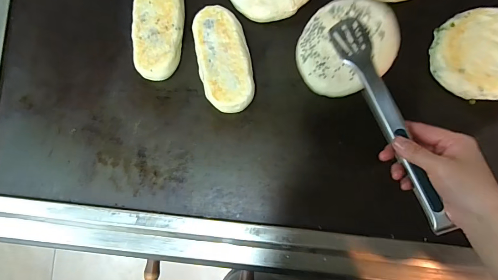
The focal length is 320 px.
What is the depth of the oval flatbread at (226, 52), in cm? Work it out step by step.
Edge pixels: (214, 5), (232, 113)
Real size ≈ 14.9 cm
Size in pixels = sqrt((232 - 214)^2 + (113 - 5)^2) = 109 px
Distance = focal length * real size / size in pixels = 320 * 14.9 / 109 = 43.7 cm
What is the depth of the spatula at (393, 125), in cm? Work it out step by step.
Edge pixels: (341, 21), (453, 230)
Real size ≈ 28.2 cm
Size in pixels = sqrt((453 - 341)^2 + (230 - 21)^2) = 237 px
Distance = focal length * real size / size in pixels = 320 * 28.2 / 237 = 38.1 cm
